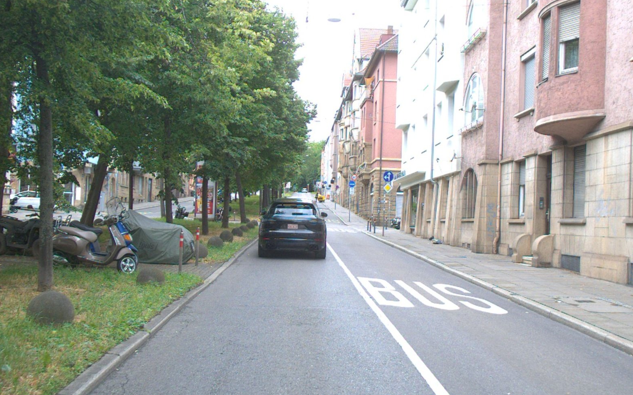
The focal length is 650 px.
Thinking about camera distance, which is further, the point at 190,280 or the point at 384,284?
the point at 384,284

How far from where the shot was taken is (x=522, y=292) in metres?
12.7

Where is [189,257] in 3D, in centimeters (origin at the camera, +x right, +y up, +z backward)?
(-307, -139, -1575)

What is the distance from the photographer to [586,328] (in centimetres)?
936

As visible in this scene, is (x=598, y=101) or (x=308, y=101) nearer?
(x=598, y=101)

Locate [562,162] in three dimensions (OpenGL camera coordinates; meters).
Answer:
(6.81, 0.91, -18.14)

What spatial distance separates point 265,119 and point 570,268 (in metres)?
11.7

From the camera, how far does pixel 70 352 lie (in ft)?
19.6

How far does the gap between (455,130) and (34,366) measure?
24095 mm

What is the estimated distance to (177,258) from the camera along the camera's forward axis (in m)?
15.5

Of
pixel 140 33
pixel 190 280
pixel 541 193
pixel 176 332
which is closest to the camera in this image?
pixel 176 332

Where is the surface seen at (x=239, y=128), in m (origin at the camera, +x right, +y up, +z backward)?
(-2.76, 2.36, -23.43)

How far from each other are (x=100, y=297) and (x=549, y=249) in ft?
44.3

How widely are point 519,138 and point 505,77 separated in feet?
9.39

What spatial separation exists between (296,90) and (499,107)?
11.1 m

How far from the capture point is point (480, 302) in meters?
11.6

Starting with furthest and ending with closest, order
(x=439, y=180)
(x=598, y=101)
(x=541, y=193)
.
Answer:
1. (x=439, y=180)
2. (x=541, y=193)
3. (x=598, y=101)

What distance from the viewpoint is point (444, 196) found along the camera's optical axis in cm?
3030

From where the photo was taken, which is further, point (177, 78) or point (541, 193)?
point (541, 193)

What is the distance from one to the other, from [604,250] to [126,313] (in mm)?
11979

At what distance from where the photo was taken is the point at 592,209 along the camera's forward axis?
1623cm

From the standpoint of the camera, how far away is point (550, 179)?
20012 millimetres

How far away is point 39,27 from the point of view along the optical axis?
28.1 ft
